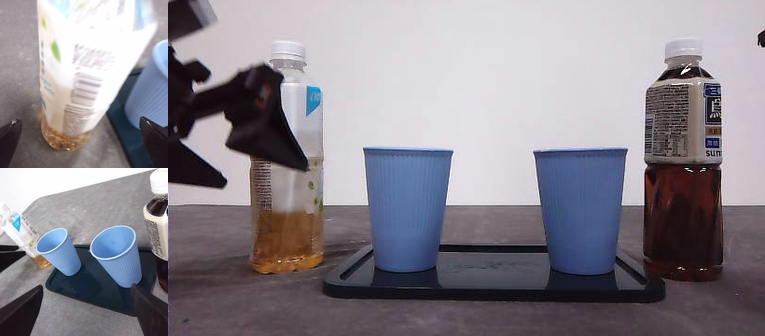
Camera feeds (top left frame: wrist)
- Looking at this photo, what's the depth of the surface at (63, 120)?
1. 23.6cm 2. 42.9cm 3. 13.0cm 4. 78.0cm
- 3.
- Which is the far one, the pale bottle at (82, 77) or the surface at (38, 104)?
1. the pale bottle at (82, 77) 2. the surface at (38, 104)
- 2.
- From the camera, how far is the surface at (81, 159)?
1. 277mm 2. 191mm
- 2.
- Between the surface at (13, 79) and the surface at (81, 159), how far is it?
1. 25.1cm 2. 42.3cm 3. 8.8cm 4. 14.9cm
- 4.
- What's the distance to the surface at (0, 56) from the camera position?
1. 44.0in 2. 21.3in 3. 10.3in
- 3.
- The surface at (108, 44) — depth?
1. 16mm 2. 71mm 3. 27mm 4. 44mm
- 2.
